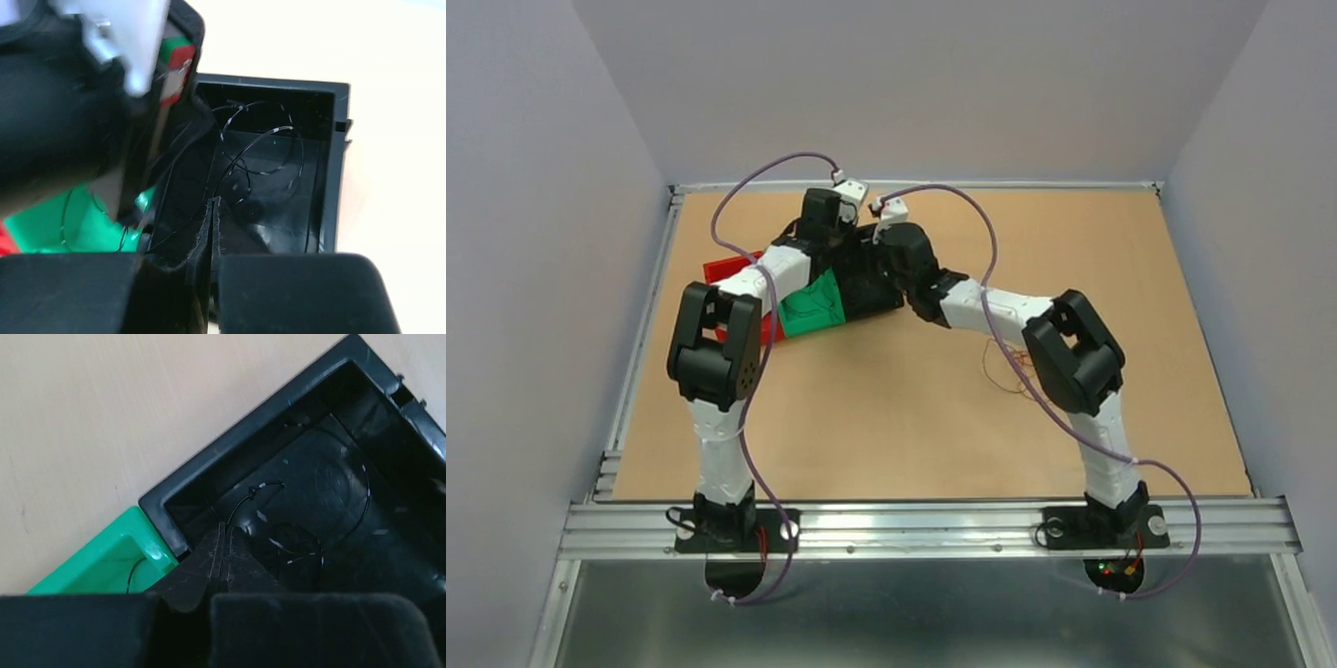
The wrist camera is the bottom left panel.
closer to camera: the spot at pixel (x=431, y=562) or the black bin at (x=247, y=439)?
the black bin at (x=247, y=439)
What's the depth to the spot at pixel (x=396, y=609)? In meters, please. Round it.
0.03 m
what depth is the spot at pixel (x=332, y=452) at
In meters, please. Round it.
0.21 m
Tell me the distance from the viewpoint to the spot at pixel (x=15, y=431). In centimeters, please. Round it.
26 cm
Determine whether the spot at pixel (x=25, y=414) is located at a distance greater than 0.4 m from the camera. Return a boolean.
false
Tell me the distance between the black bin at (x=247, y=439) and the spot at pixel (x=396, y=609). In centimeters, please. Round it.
12 cm
